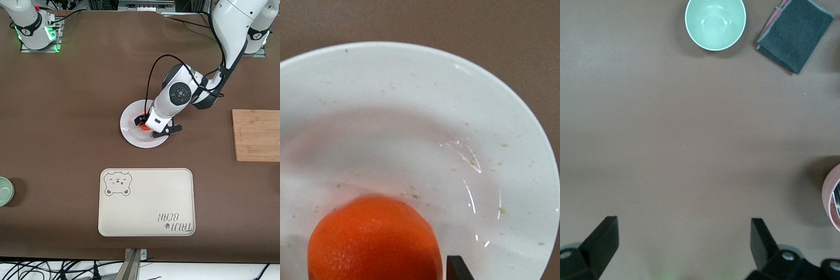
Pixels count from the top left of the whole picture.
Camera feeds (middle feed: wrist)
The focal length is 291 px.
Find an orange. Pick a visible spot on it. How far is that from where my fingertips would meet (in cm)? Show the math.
Where the fingertips would meet: at (361, 261), depth ≈ 16.4 cm
Orange: at (375, 257), depth ≈ 13.4 cm
Ahead = object depth - fingertip depth = 13.4 - 16.4 = -3.0 cm
Right of the fingertips ≈ 0.8 cm
Down from the fingertips ≈ -1.3 cm
Straight-line distance = √(ahead² + right² + down²) = √((-3.0)² + 0.8² + (-1.3)²) = 3.4 cm
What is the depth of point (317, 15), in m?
0.144
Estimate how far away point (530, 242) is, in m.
0.178
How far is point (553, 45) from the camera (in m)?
0.172
